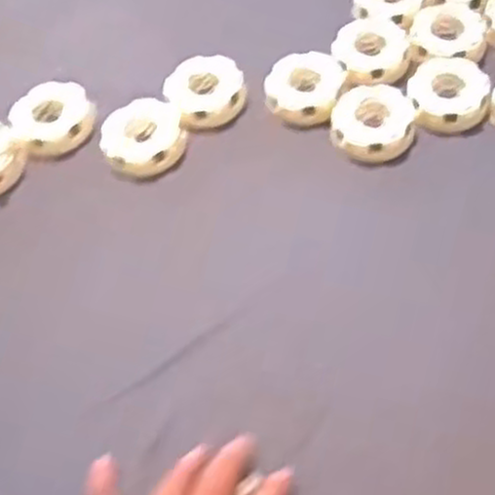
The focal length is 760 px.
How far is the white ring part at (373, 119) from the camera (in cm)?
62.7
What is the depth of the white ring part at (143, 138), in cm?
63.9
